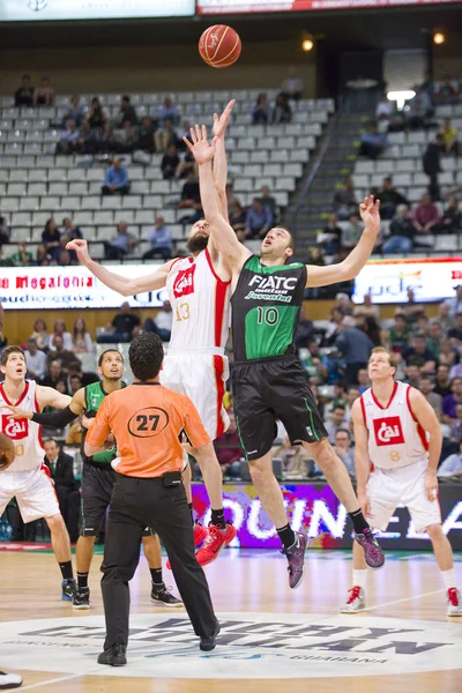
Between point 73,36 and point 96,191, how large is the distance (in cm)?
495

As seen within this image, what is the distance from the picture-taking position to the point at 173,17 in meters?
23.5

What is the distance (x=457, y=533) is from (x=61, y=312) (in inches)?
374

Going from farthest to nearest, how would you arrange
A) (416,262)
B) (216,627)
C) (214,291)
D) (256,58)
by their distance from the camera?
(256,58), (416,262), (214,291), (216,627)

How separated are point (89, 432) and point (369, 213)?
7.59 feet

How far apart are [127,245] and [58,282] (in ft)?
4.97

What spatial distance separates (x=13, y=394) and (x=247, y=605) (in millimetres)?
2603

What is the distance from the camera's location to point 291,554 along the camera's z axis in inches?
300

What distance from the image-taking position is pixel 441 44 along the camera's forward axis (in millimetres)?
25938

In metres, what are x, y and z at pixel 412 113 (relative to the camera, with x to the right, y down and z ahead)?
(3.58, -4.58, 22.39)

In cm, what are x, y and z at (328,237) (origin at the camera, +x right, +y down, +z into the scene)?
(163, -183, 1903)

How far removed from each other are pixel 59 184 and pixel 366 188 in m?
6.33

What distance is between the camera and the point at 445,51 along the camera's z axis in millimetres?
25984

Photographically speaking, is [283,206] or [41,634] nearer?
[41,634]

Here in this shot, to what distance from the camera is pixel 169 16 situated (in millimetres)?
23438

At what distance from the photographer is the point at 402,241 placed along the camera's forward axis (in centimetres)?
1866

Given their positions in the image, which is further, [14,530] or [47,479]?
[14,530]

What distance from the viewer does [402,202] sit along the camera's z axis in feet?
65.3

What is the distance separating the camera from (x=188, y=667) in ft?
19.8

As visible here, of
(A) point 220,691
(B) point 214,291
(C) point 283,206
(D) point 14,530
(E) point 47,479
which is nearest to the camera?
(A) point 220,691

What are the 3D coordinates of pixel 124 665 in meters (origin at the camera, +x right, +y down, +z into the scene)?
(-0.57, 1.69, 6.02)

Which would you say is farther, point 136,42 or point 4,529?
point 136,42

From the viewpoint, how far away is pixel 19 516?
47.9 ft
